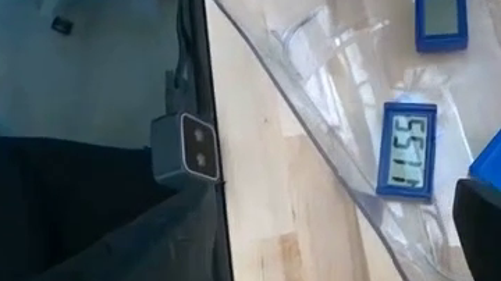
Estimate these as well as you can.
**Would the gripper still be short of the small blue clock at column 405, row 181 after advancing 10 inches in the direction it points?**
no

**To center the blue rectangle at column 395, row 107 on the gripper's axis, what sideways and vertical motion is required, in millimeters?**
51 right; 41 down

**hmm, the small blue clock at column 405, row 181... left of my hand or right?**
right

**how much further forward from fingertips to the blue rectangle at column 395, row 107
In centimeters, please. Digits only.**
18.7

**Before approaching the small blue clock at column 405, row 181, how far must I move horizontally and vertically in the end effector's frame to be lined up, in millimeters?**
54 right; 79 down

